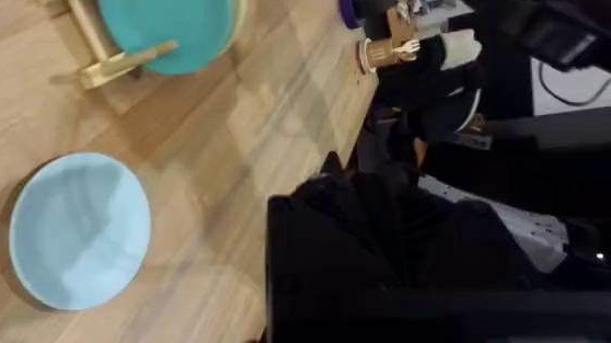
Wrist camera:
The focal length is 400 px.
Prompt: Tell me if the blue plate at x=81, y=217 is wider than 4.7 cm. Answer in JSON.
Response: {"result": true}

Prompt: Give me the depth of the blue plate at x=81, y=217. [cm] Answer in JSON.
Response: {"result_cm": 29.9}

